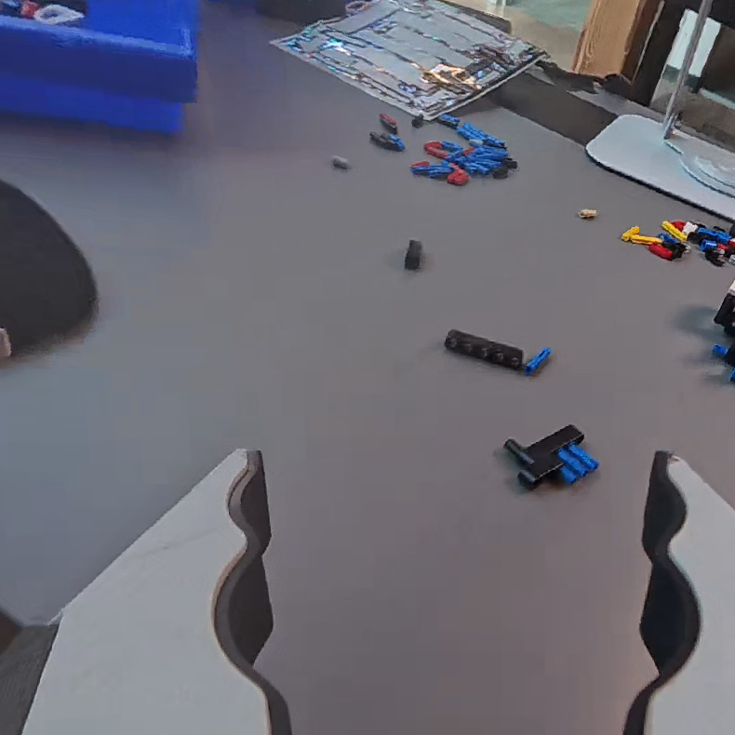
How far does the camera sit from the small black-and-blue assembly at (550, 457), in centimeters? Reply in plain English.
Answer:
The z-distance from the camera to the small black-and-blue assembly at (550, 457) is 31.1 centimeters.
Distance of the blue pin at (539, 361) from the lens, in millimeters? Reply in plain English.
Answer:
The blue pin at (539, 361) is at a depth of 374 millimeters.
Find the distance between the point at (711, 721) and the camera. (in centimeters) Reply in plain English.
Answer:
The z-distance from the camera to the point at (711, 721) is 6.8 centimeters.
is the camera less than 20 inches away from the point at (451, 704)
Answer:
yes
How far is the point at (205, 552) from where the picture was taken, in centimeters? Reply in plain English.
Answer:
The distance from the camera to the point at (205, 552) is 10.3 centimeters.
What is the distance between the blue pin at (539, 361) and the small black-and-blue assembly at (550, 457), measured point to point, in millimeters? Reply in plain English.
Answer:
The direct distance between the blue pin at (539, 361) and the small black-and-blue assembly at (550, 457) works out to 75 millimeters.
